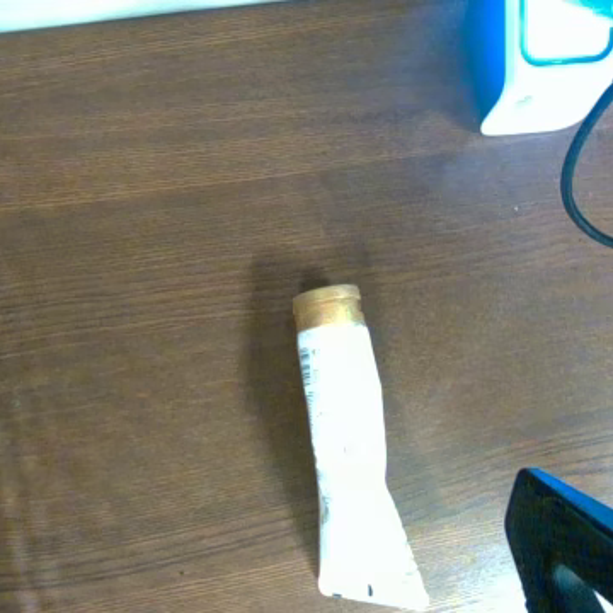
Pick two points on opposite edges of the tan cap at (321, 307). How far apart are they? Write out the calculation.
True size: about 4.5 cm
Opposite edges: (293, 311), (357, 303)
Apparent size = sqrt((357 - 293)^2 + (311 - 303)^2) = 64 px
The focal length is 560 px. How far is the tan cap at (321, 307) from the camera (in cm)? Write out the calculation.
Distance from the camera = focal length * true size / apparent size = 560 * 4.5 / 64 = 39.4 cm
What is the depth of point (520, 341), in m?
0.430
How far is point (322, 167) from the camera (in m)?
0.441
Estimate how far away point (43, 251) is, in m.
0.414
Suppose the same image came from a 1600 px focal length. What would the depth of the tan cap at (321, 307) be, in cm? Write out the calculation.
Distance from the camera = focal length * true size / apparent size = 1600 * 4.5 / 64 = 112.5 cm
